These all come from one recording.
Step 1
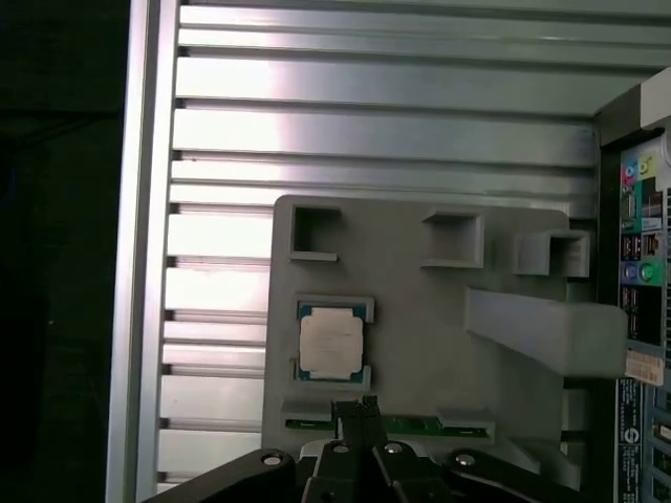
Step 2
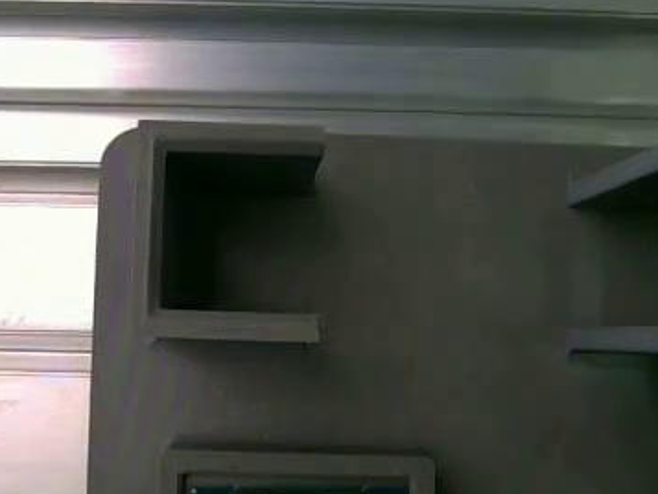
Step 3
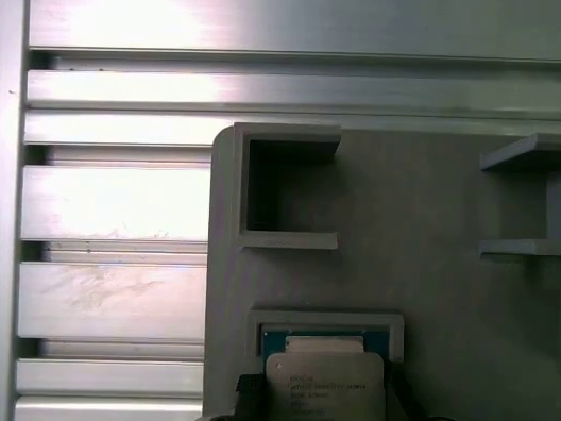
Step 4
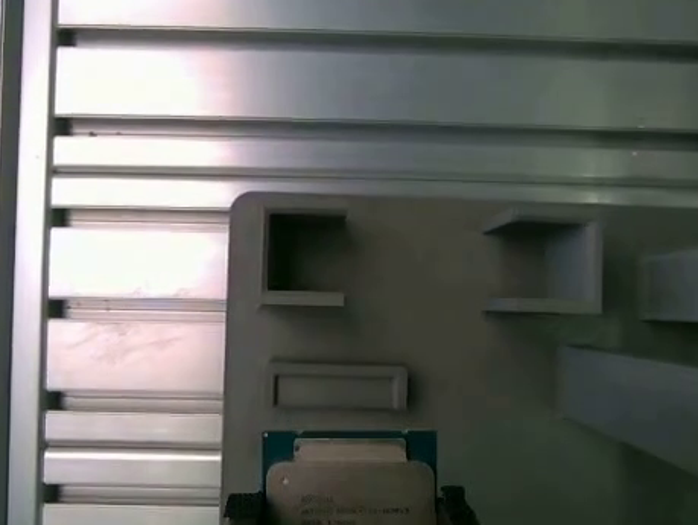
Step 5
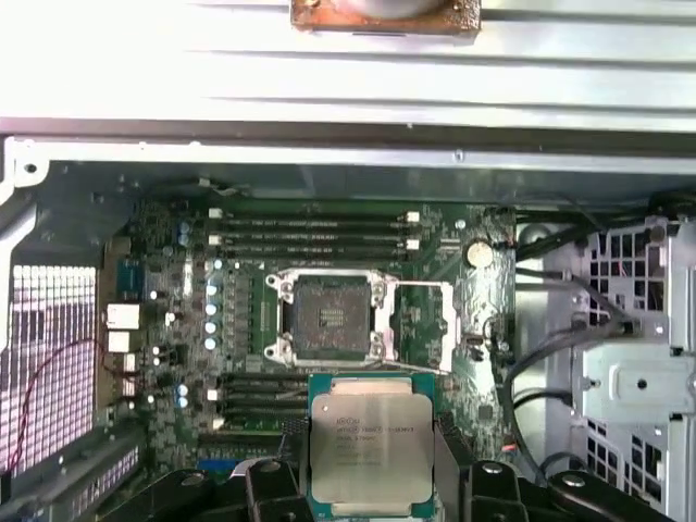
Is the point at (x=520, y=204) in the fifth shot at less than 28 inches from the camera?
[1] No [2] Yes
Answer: 2
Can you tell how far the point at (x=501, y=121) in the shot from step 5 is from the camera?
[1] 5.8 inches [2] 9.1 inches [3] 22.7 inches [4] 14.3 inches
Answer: 4
